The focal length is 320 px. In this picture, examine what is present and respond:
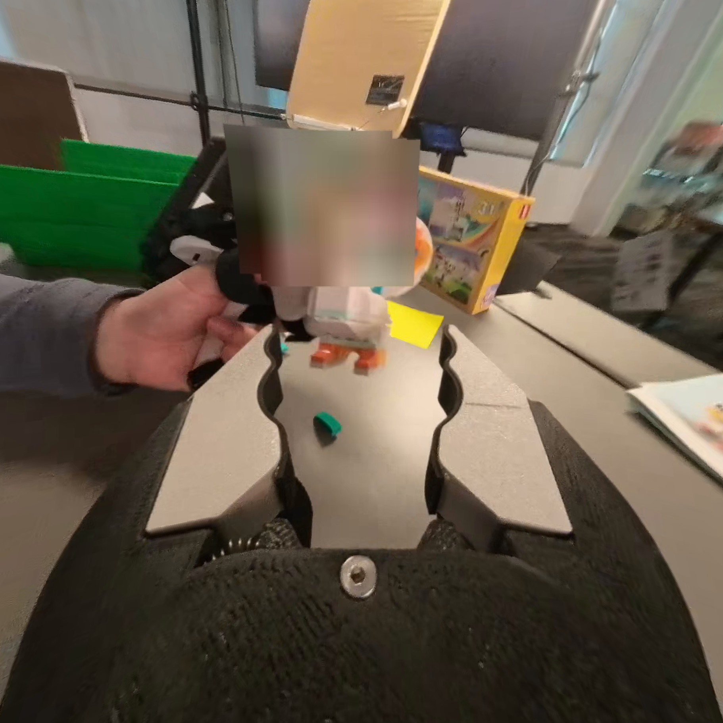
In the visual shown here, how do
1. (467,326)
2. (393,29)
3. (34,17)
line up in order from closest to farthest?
(467,326) → (393,29) → (34,17)

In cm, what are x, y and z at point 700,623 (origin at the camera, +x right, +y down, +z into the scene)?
(17.9, 13.8, 17.3)

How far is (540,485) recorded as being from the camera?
0.225ft

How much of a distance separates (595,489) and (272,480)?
0.224 feet

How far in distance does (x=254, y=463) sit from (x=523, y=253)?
593 millimetres

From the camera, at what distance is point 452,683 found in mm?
41

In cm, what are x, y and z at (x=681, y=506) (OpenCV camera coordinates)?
(22.7, 10.2, 23.0)

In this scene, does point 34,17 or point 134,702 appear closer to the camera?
point 134,702

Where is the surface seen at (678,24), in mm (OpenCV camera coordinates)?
(3356, -3587, 3311)

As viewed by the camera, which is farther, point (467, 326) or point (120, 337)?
point (467, 326)

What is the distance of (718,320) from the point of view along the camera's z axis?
2.516m

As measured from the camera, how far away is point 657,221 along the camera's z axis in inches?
170.25

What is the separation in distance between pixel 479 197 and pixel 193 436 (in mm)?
396

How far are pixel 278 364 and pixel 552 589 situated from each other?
0.343ft

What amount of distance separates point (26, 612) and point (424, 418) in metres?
0.236

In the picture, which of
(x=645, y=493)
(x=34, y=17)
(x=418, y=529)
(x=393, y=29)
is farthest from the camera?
(x=34, y=17)

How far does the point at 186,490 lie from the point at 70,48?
121.59 inches

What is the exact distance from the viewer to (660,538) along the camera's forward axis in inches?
8.20

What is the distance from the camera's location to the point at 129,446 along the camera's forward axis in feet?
0.664

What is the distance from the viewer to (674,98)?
350.5 centimetres

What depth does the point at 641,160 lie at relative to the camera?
12.789ft

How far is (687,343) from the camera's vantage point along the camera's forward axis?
6.862ft
